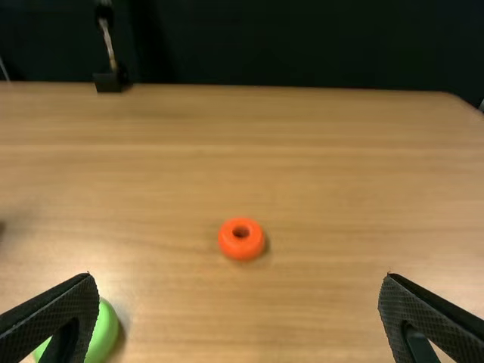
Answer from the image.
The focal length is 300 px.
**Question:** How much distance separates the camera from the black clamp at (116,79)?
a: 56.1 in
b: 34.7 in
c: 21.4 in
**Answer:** c: 21.4 in

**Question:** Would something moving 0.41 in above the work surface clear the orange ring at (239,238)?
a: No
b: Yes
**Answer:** a: No

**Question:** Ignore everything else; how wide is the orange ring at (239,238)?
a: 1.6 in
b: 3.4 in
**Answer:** a: 1.6 in

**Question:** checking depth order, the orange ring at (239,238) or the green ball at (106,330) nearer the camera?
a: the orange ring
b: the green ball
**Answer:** b: the green ball

